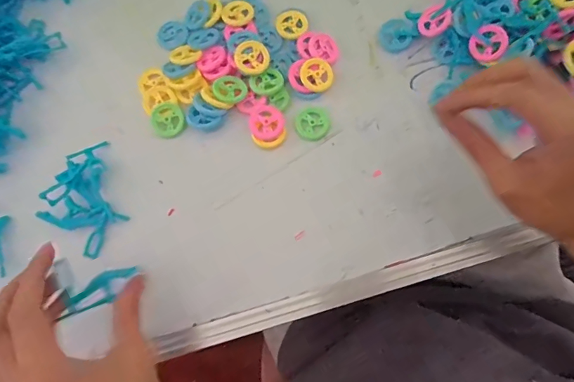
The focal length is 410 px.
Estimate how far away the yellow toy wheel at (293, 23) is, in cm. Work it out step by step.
Edges: (274, 24), (308, 24)
Actual span ≈ 3.2 cm
Span in the image = 308 − 274 = 34 px
Depth = focal length × actual span / span in the image = 410 × 3.2 / 34 = 38.6 cm
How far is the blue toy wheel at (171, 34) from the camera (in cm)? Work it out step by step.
Edges: (157, 34), (189, 34)
Actual span ≈ 3.0 cm
Span in the image = 189 − 157 = 32 px
Depth = focal length × actual span / span in the image = 410 × 3.0 / 32 = 38.4 cm
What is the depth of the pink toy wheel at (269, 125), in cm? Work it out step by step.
Edges: (248, 123), (285, 123)
Actual span ≈ 3.2 cm
Span in the image = 285 − 248 = 37 px
Depth = focal length × actual span / span in the image = 410 × 3.2 / 37 = 35.5 cm
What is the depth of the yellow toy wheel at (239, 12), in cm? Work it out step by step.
Edges: (220, 13), (254, 13)
Actual span ≈ 3.2 cm
Span in the image = 254 − 220 = 34 px
Depth = focal length × actual span / span in the image = 410 × 3.2 / 34 = 38.6 cm
